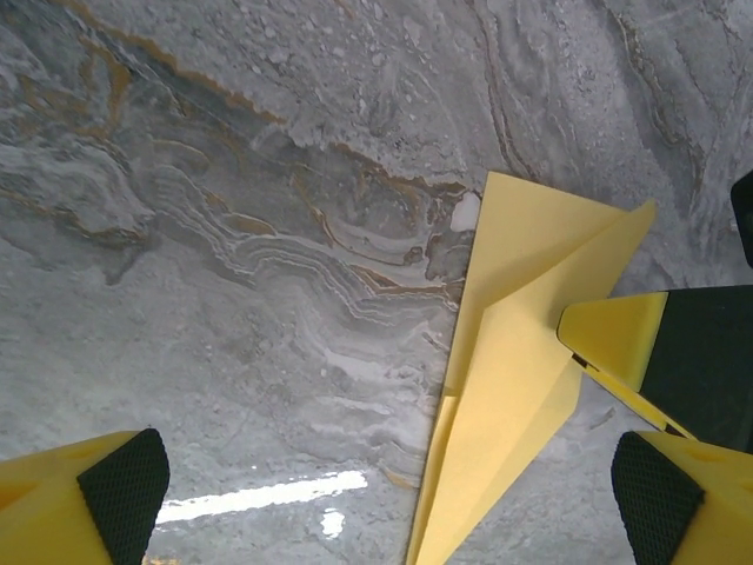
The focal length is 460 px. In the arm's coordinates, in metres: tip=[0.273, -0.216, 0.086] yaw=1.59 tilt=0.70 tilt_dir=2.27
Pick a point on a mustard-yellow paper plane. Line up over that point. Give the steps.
Mustard-yellow paper plane: pixel (553, 250)
Going straight down, the gripper lands at: (268, 382)
Offset right in the image ≈ 0.141 m
Offset up in the image ≈ 0.047 m
Image right, in the arm's axes = (cos(yaw), sin(yaw)) = (cos(1.59), sin(1.59)) = (-0.019, 1.000)
Image up, in the arm's axes = (-sin(yaw), cos(yaw)) = (-1.000, -0.019)
Move = offset right * image right + offset up * image up = 0.141 * (-0.019, 1.000) + 0.047 * (-1.000, -0.019) = (-0.050, 0.140) m
Goal = tip + move = (0.273, -0.216) + (-0.050, 0.140) = (0.223, -0.076) m
Distance to move = sqrt((-0.050)^2 + 0.140^2) = 0.149 m
Lined up before the move (within 0.02 m)? 0.149 >= 0.02, so no
